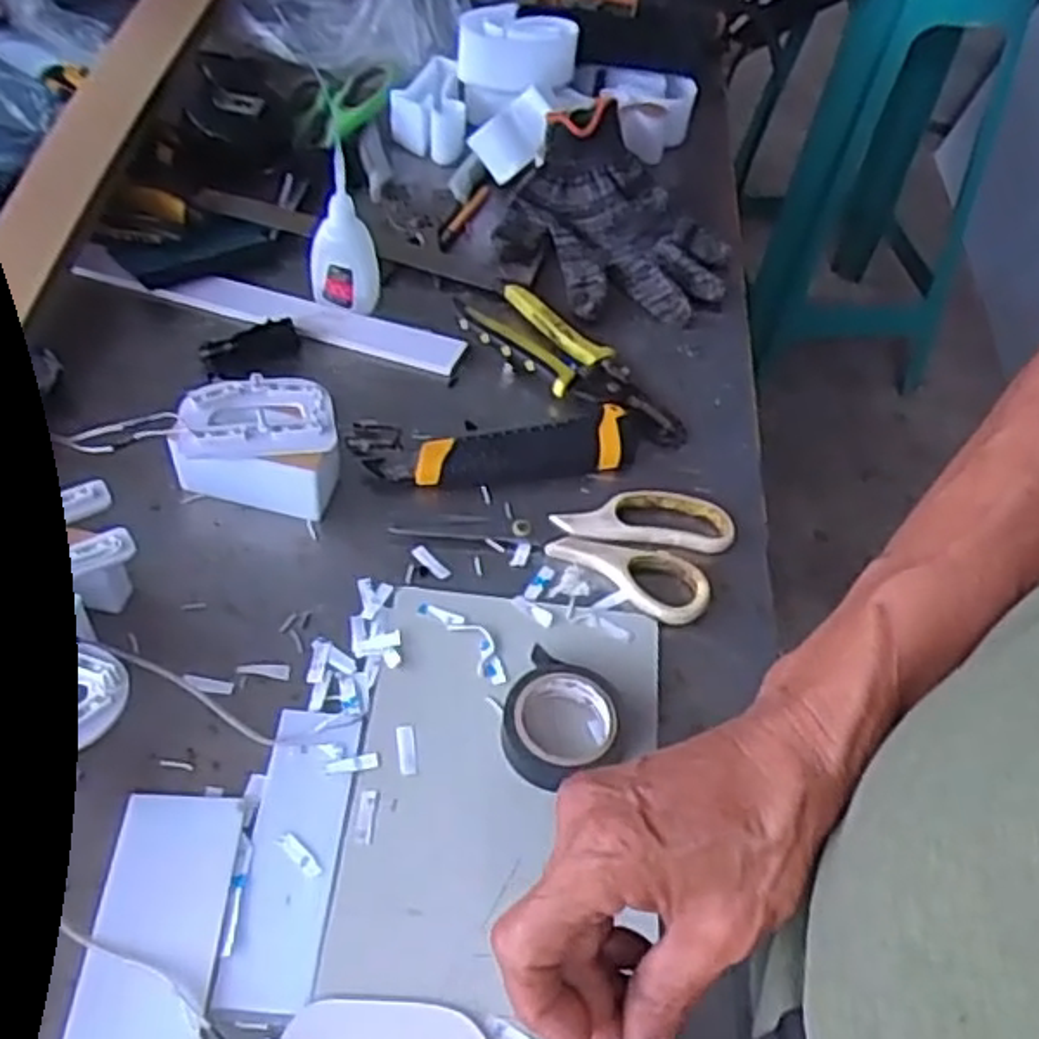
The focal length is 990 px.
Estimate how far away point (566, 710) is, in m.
0.46
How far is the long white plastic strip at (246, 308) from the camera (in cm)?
65.8
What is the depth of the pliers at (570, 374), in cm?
64.3
